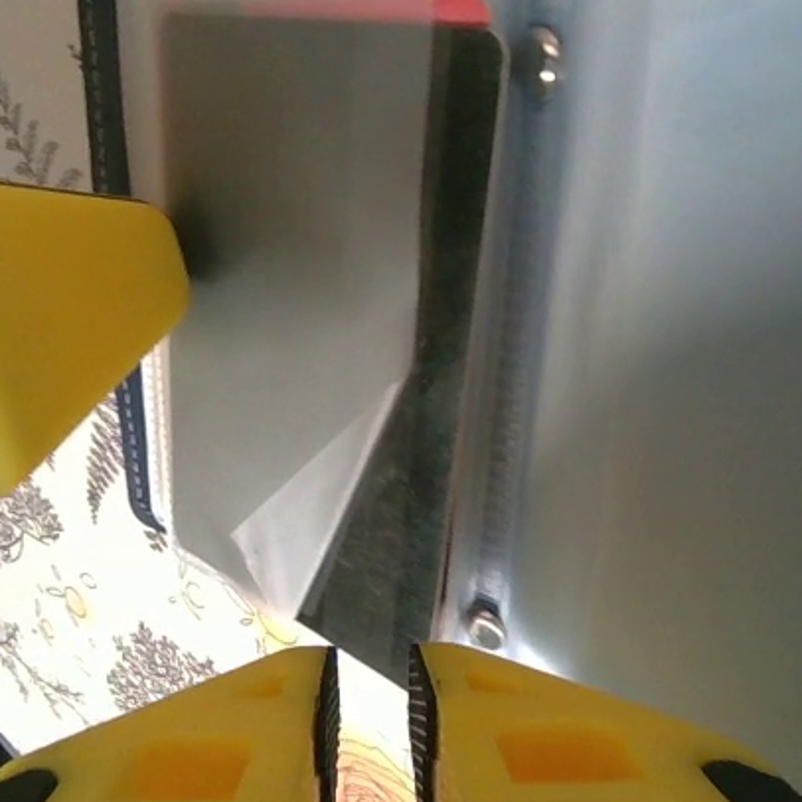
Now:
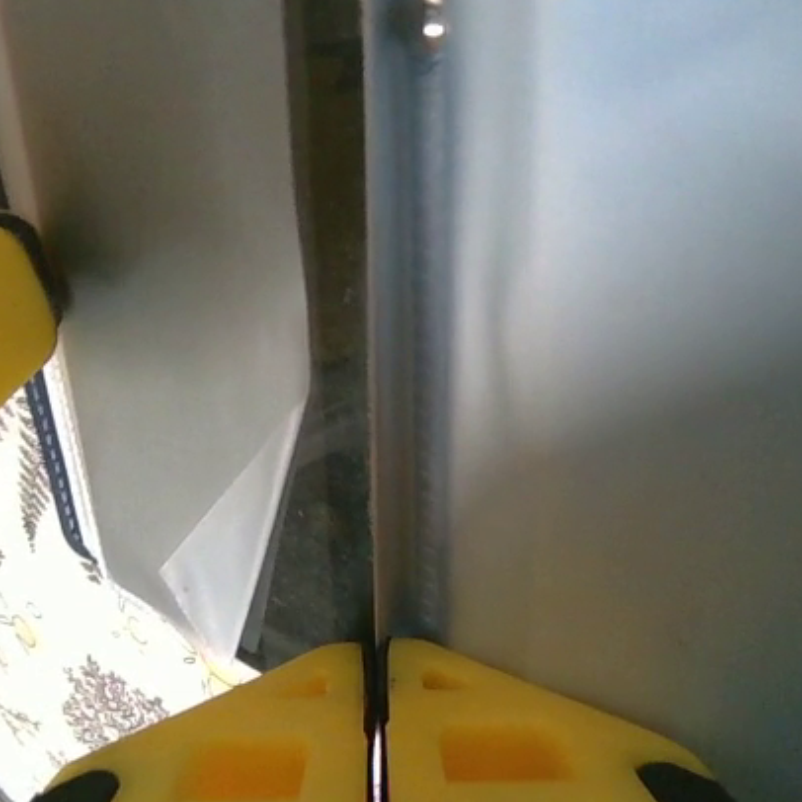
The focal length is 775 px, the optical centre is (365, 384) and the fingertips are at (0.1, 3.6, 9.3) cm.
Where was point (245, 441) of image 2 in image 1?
[337, 414]
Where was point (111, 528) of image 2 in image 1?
[188, 494]
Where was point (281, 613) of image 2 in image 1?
[346, 574]
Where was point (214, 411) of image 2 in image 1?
[310, 387]
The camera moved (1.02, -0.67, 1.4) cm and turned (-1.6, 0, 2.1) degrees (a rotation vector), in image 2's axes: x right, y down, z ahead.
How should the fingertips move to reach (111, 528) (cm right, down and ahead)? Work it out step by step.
Match in image 1: (188, 494)
Lens distortion: small
With the camera's turn undone = (188, 494) rotated by (1.6, 0, -2.1) degrees = (192, 478)
Shift in x = 192 - 111 = 81 px
Pixels from centre = 192 - 365 = -173 px
Depth = (focal length * move right - pixels from centre * move ahead) / shift = (775 * 1.02 - (-173) * 1.4) / 81 = (790.5 - (-242.2)) / 81 = 1032.7 / 81 = 12.7 cm
Right of the camera = (x - centre x) * depth / focal length = (111 - 365) * 12.7 / 775 = -4.2 cm
Down from the camera = (y - centre y) * depth / focal length = (528 - 384) * 12.7 / 775 = 2.4 cm
From the fingertips = (right, down, depth) - fingertips = (-4.2, 2.4, 12.7) - (0.1, 3.6, 9.3) = (-4.3, -1.2, 3.4) cm
If I closed now, would that point be between the fingertips? no
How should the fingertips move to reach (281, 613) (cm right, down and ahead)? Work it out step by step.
Match in image 1: (346, 574)
Lens distortion: small
With the camera's turn undone = (346, 574) rotated by (1.6, 0, -2.1) degrees = (353, 552)
Shift in x = 353 - 281 = 72 px
Pixels from centre = 353 - 365 = -12 px
Depth = (focal length * move right - pixels from centre * move ahead) / shift = (775 * 1.02 - (-12) * 1.4) / 72 = (790.5 - (-16.8)) / 72 = 807.3 / 72 = 11.2 cm
Right of the camera = (x - centre x) * depth / focal length = (281 - 365) * 11.2 / 775 = -1.2 cm
Down from the camera = (y - centre y) * depth / focal length = (613 - 384) * 11.2 / 775 = 3.3 cm
From the fingertips = (right, down, depth) - fingertips = (-1.2, 3.3, 11.2) - (0.1, 3.6, 9.3) = (-1.3, -0.3, 1.9) cm
If I closed now, would that point be between the fingertips? no
